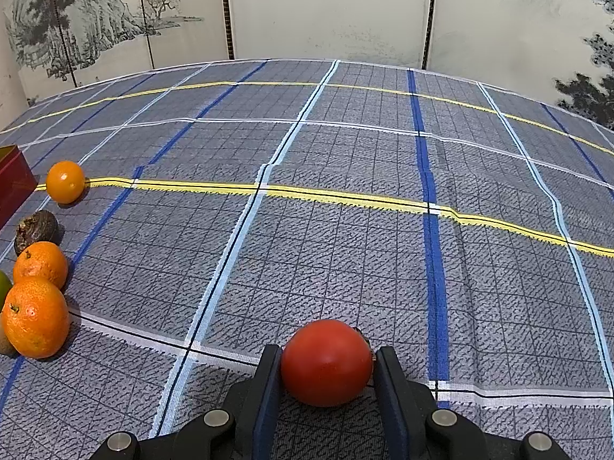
Input: Pushing the dark brown fruit located at 45,231 away from the red tomato located at 327,363: left or right, camera view?
1) left
2) right
Output: 1
Input: If a grayscale depth render shows close things white and distant things black, which would be blacker, the red tomato located at 327,363 or the dark brown fruit located at 45,231?
1) the red tomato
2) the dark brown fruit
Output: 2
Input: If the camera fired its flash, would the dark brown fruit located at 45,231 catch more of that light than the red tomato located at 327,363?
1) yes
2) no
Output: 2
Input: If the red tomato located at 327,363 and the dark brown fruit located at 45,231 swapped places, would the red tomato located at 327,363 end up farther right in the picture?
1) yes
2) no
Output: 2
